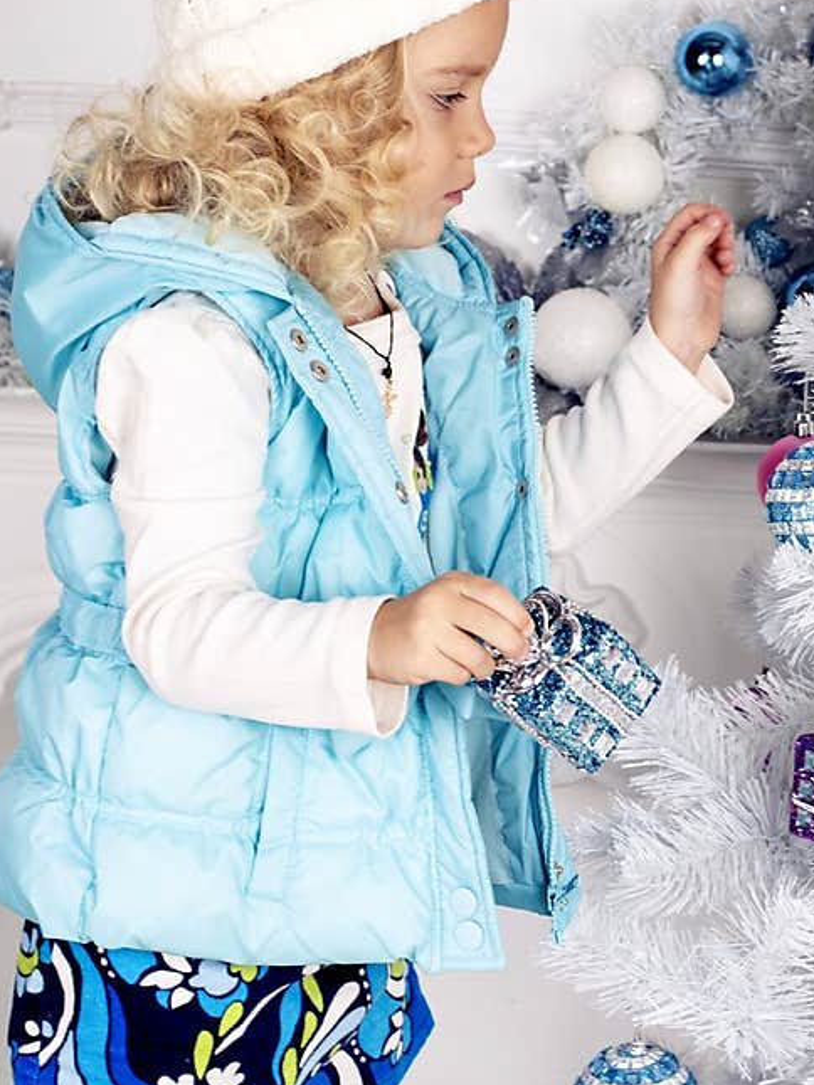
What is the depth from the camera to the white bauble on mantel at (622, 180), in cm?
170.0
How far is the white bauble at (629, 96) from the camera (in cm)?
171.1
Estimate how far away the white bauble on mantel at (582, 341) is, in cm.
167.9
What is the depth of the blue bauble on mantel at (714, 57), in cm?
171.2
